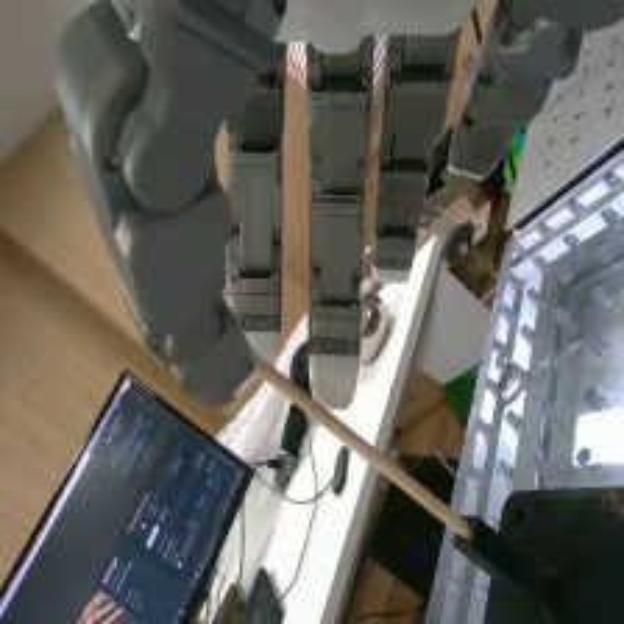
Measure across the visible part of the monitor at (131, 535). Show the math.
Real span ≈ 33.0 cm
Endpoints: (56, 493), (208, 579)
Span in pixels = √((208 − 56)² + (579 − 493)²) = 175 px
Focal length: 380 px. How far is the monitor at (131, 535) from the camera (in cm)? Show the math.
Distance = focal length × real span ÷ span in pixels = 380 × 33.0 ÷ 175 = 71.7 cm
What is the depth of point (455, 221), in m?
2.087
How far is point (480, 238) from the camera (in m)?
1.928
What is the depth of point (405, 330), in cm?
63.8
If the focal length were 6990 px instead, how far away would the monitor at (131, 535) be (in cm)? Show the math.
Distance = focal length × real span ÷ span in pixels = 6990 × 33.0 ÷ 175 = 1318.1 cm
